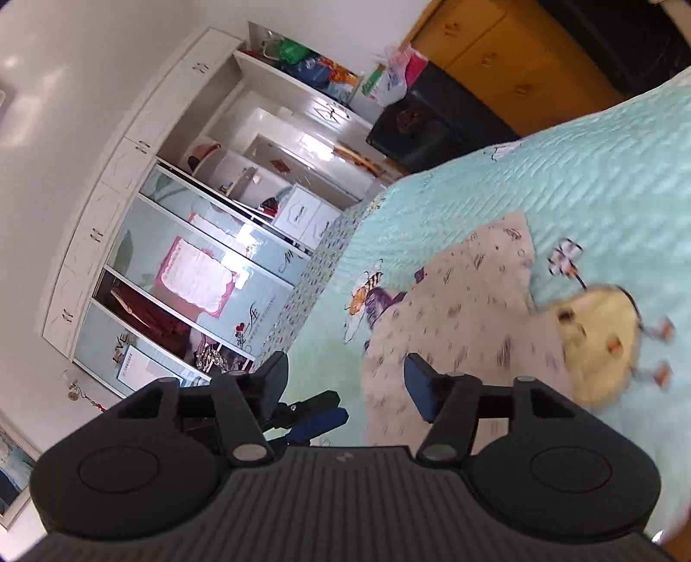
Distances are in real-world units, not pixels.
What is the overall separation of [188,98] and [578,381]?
9.609ft

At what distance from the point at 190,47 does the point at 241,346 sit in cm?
268.5

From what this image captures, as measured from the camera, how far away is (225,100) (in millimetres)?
2646

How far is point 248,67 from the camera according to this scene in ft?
7.27

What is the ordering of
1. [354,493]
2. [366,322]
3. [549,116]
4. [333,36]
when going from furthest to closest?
1. [333,36]
2. [549,116]
3. [366,322]
4. [354,493]

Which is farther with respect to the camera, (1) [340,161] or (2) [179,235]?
(1) [340,161]

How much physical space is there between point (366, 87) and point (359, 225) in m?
1.42

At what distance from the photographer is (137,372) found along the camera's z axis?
7.653ft

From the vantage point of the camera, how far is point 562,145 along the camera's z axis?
0.762 ft

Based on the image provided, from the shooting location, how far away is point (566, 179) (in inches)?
8.32

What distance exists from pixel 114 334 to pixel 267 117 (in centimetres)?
265.9

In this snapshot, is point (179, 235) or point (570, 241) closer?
point (570, 241)

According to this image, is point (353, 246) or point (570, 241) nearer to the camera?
point (570, 241)

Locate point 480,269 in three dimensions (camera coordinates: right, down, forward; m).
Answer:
(0.113, -0.011, 0.258)

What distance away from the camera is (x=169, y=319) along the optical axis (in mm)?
2420

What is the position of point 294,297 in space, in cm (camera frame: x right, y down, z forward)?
(-25.2, 6.9, 150.9)

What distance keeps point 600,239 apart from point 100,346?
3.21m

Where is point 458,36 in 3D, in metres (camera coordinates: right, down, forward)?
(0.340, -0.760, 0.733)

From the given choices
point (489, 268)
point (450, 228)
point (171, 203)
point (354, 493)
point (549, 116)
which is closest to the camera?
point (354, 493)

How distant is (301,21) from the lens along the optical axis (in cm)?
163.8

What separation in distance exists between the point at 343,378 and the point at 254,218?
2.19 m

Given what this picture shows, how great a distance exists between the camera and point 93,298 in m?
2.17

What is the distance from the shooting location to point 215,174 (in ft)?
8.59
